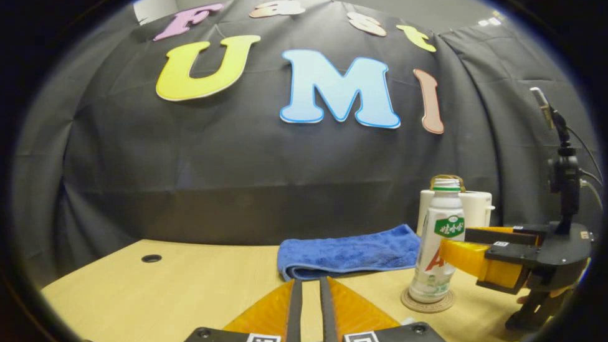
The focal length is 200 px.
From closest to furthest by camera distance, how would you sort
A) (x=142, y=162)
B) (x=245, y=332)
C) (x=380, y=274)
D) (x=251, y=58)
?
(x=245, y=332) < (x=380, y=274) < (x=142, y=162) < (x=251, y=58)

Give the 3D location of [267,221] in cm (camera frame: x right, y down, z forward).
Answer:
(-11.4, 17.5, 60.0)

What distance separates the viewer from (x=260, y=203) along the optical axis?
59.9 cm

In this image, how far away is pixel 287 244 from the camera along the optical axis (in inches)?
21.01

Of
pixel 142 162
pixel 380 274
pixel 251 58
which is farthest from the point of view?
pixel 251 58

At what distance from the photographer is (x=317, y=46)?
66.3 cm

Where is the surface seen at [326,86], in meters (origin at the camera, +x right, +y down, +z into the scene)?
(0.075, -0.333, 0.639)

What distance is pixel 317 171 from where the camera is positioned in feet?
2.06

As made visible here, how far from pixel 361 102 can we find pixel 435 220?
546 mm

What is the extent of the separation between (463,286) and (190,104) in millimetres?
906

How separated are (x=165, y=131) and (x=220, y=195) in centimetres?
31.9

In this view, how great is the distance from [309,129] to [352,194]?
276 mm

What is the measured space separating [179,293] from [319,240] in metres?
0.42

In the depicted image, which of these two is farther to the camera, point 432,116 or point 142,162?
point 432,116

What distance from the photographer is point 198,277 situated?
33.8 centimetres

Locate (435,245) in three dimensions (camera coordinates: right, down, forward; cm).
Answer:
(17.5, 10.5, 20.7)

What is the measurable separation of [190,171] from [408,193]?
742 millimetres

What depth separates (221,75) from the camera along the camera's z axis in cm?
57.7

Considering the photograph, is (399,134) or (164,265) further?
(399,134)

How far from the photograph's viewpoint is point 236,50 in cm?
60.4

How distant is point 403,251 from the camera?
40.3 cm

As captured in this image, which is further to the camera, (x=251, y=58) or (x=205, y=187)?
(x=251, y=58)

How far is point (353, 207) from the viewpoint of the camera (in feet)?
2.10
